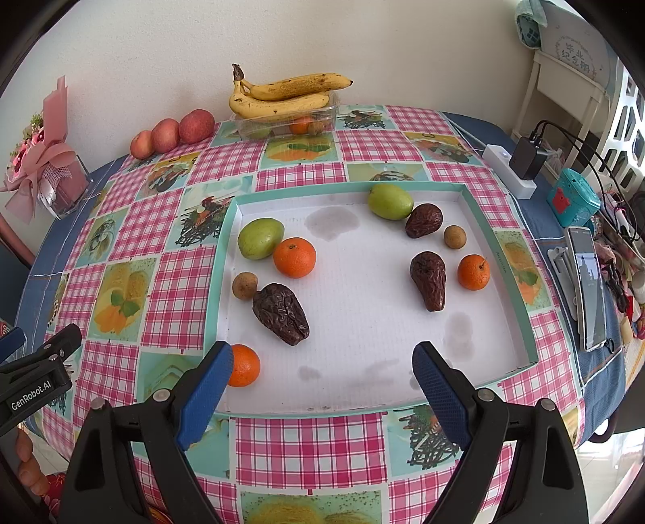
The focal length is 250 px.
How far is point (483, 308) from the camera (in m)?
0.211
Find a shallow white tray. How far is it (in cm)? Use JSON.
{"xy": [361, 302], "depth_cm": 22.4}
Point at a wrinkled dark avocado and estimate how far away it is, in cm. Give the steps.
Pixel: (276, 306)
Opposite edges: (263, 287), (299, 341)
Span in the image = √((299 - 263)² + (341 - 287)²) = 65 px
Real span ≈ 5.3 cm
Depth = focal length · real span / span in the image = 250 · 5.3 / 65 = 20.4 cm
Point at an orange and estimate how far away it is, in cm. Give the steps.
Pixel: (294, 255)
Opposite edges: (280, 242), (310, 272)
Span in the image = √((310 - 280)² + (272 - 242)²) = 42 px
Real span ≈ 3.8 cm
Depth = focal length · real span / span in the image = 250 · 3.8 / 42 = 22.6 cm
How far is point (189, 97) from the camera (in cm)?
39.1
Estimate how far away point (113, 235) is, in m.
0.302
